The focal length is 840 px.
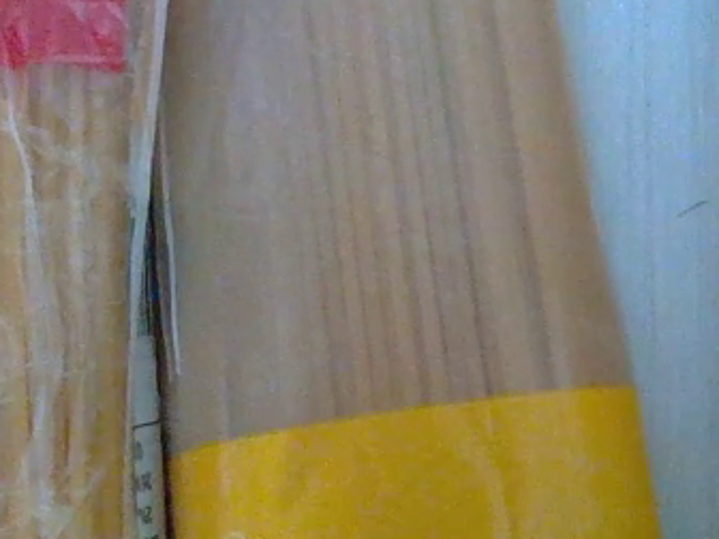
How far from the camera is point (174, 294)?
0.379ft

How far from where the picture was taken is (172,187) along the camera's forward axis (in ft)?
0.385

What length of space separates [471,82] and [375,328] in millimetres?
32

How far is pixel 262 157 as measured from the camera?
0.111m

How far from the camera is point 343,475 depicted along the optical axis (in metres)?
0.095

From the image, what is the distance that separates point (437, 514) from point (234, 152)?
0.053m

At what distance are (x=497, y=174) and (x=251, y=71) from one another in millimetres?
36

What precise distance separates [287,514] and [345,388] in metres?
0.016

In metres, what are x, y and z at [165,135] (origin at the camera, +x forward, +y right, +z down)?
(0.119, -0.026, -0.018)

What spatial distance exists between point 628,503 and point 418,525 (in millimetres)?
24

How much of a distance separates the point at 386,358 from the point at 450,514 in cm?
1.9

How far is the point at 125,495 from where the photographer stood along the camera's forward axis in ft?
0.367

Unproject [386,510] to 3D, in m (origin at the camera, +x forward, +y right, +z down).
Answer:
(0.093, 0.003, 0.027)

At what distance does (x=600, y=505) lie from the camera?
0.295 feet

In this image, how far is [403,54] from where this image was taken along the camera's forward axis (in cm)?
10.6

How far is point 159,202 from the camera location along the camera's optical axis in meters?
0.117

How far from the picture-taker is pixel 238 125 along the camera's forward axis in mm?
113

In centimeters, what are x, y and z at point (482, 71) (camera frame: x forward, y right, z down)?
(10.3, 1.5, -2.4)
